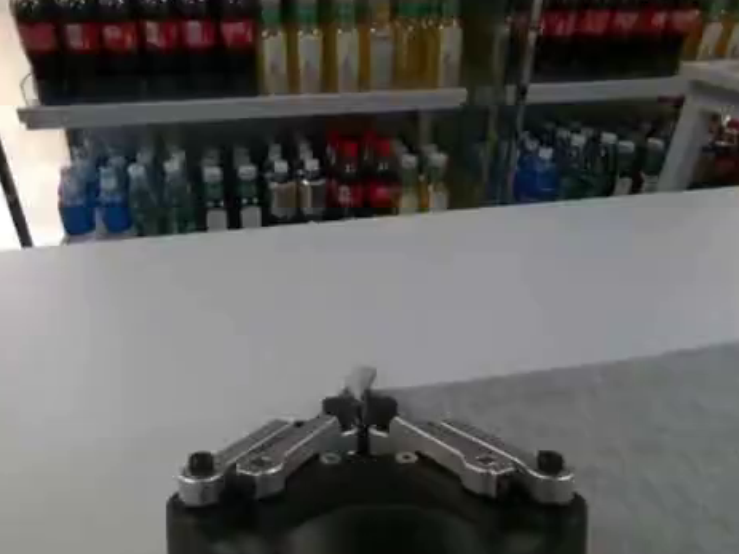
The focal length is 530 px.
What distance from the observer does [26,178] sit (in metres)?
1.302

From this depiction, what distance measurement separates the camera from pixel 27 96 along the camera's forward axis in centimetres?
95.2

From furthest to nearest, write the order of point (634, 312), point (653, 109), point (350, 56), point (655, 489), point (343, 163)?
point (653, 109), point (343, 163), point (350, 56), point (634, 312), point (655, 489)

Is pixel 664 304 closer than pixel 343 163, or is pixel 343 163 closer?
pixel 664 304

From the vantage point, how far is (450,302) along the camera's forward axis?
30.0 cm

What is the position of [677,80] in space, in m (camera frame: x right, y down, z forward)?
(0.672, -0.431, 1.206)

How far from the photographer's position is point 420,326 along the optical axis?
10.99 inches

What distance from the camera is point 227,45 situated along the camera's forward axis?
3.251ft

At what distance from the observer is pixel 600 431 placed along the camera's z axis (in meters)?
0.222

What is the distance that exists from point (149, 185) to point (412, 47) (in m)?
0.611

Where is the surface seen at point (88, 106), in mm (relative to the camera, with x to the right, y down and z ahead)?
(-530, -322, 950)

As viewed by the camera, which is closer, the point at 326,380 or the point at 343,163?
the point at 326,380

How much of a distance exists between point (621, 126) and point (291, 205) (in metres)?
0.898

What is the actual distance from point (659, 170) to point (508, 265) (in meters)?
1.208

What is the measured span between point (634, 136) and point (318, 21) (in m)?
0.838

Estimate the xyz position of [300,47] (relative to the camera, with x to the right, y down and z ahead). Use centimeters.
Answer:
(-13.6, -45.0, 102.4)

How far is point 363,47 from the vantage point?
1061 mm

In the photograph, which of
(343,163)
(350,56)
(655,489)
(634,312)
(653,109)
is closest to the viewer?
(655,489)

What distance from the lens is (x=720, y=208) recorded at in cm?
42.9

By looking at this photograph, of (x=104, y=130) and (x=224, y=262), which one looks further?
(x=104, y=130)

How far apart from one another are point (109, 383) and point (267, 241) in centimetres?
15.0

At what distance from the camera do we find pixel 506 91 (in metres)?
1.068

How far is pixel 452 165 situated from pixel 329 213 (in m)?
0.308
